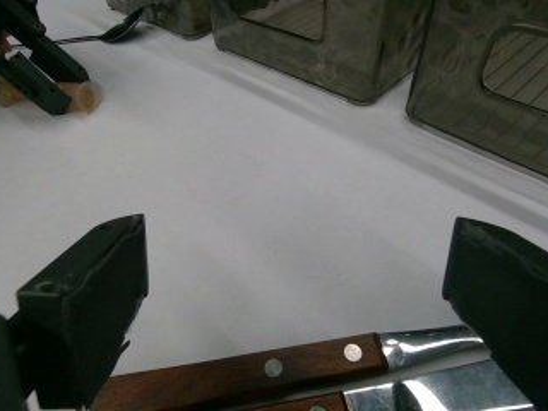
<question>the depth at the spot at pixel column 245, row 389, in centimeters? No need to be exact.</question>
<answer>12</answer>
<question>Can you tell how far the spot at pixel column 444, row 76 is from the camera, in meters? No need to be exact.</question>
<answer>0.19</answer>
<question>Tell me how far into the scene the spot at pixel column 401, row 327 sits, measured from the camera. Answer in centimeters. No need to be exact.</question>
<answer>14</answer>
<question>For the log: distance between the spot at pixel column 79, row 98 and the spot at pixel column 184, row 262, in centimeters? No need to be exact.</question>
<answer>16</answer>
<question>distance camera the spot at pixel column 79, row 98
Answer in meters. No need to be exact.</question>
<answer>0.25</answer>
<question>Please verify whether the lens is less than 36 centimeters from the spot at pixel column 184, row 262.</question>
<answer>Yes</answer>
